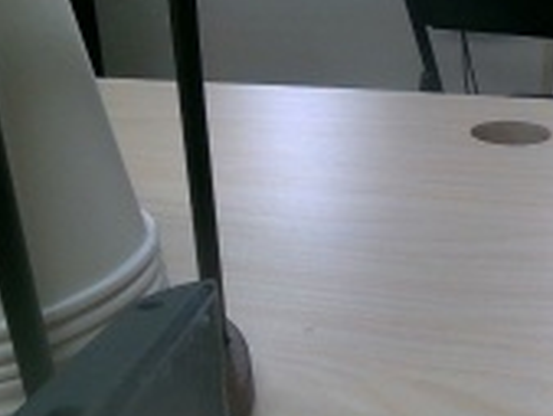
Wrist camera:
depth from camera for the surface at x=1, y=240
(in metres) approx. 0.14 m
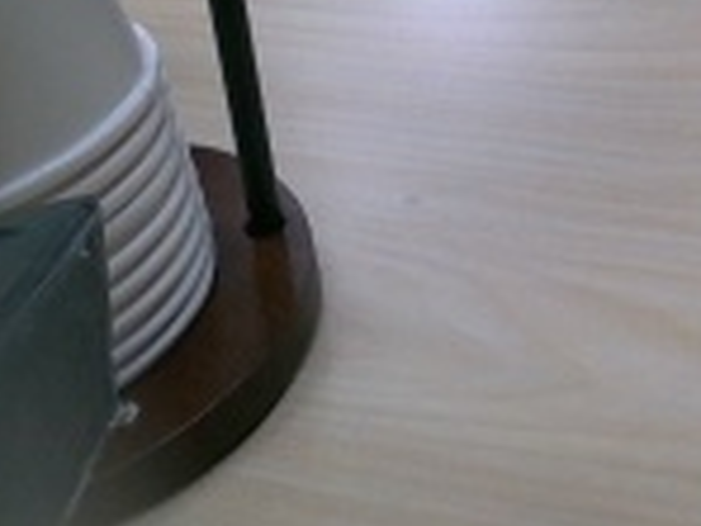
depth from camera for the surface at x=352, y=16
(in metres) approx. 0.31 m
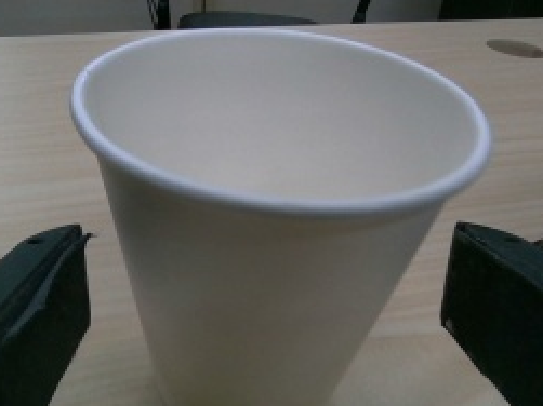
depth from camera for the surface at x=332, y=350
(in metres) approx. 0.09 m
